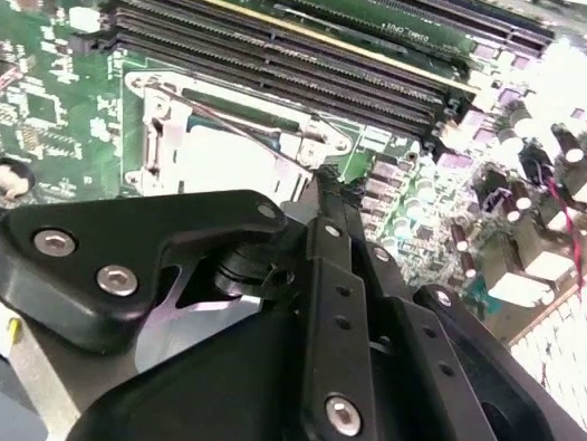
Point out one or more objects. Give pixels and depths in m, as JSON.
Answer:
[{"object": "bright cover", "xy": [229, 149], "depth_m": 0.200}]

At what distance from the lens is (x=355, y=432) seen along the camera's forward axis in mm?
60

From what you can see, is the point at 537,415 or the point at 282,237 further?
the point at 282,237

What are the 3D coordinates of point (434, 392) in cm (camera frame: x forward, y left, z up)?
(7.4, -2.4, -2.9)

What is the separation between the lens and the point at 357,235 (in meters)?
0.13

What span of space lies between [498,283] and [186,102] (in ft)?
0.54

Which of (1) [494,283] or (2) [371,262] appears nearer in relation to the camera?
(2) [371,262]

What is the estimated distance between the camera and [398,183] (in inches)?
8.28

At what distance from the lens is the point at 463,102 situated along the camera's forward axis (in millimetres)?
165

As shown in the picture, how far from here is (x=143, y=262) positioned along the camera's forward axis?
0.08 meters

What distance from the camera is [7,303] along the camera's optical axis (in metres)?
0.07

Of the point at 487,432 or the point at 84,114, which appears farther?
the point at 84,114

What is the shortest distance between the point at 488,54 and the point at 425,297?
10.2 cm

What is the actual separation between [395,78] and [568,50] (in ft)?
0.20

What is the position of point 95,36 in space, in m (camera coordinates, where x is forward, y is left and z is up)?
(0.166, 0.074, 0.069)

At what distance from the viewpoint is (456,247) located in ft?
0.72

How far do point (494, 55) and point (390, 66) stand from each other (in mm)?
39

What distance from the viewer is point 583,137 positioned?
0.18 meters
